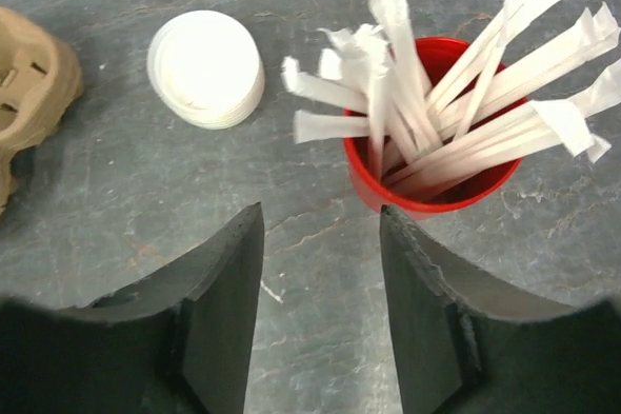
1. What width must the gripper clear to close on the white round plastic lid @ (205, 65) in metres?
~0.088 m
2. need distance the white round plastic lid @ (205, 65) to the red cup @ (441, 50)
Measure in metres.
~0.200 m
3. What depth would a depth sensor at the camera report for the red cup @ (441, 50) in metres?
~0.278 m
4. Report the depth value at the white round plastic lid @ (205, 65). Measure in metres.
~0.380 m
